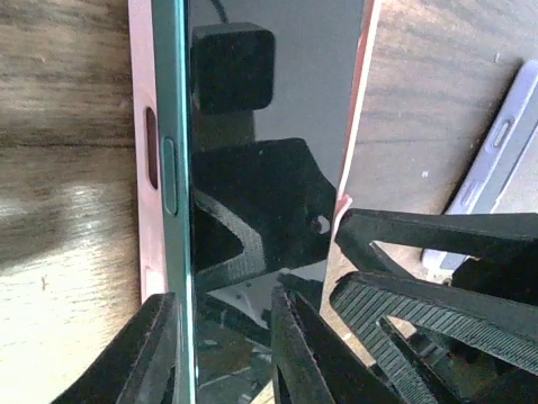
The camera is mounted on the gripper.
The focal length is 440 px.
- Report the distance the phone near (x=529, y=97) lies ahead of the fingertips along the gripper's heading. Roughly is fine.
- 8 in.
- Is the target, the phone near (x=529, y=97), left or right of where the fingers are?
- Right.
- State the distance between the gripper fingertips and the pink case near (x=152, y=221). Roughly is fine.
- 1 in.
